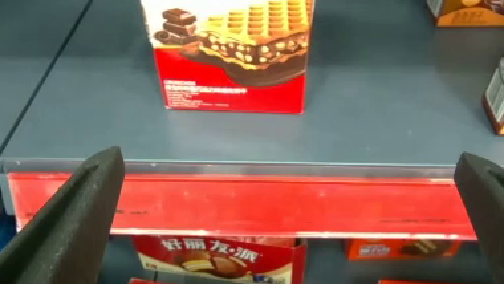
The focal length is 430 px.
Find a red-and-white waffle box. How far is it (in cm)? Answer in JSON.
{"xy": [261, 262], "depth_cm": 64.7}
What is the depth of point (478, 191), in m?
0.11
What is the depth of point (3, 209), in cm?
29.0
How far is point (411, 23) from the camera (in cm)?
41.2
